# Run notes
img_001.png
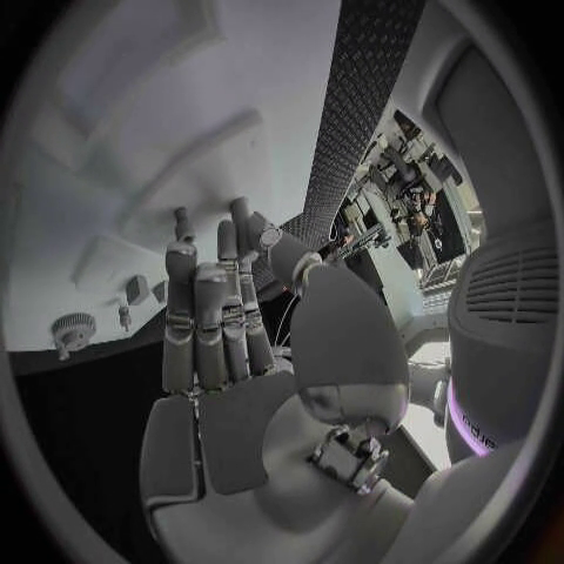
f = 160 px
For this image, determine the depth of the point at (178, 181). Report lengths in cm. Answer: 7.8
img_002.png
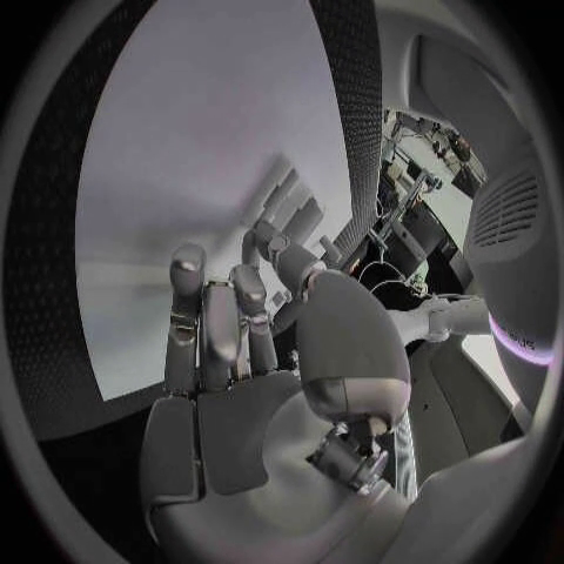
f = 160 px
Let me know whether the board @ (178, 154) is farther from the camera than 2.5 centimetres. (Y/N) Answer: Y.
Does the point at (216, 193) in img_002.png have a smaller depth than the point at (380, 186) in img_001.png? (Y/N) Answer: Y.
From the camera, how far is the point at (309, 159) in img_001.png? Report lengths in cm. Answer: 13.3
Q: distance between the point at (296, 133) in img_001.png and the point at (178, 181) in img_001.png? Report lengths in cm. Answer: 8.8
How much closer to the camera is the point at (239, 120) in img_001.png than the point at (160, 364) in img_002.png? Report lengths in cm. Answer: 9.9
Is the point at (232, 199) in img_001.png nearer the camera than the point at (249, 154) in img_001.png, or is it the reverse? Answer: point at (249, 154) in img_001.png
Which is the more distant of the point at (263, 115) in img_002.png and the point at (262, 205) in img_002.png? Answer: point at (262, 205) in img_002.png
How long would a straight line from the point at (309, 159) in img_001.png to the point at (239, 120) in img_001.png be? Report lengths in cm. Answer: 8.5
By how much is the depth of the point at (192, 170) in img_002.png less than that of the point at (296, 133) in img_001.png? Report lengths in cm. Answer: 2.6
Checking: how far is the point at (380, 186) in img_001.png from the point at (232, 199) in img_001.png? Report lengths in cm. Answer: 268.7
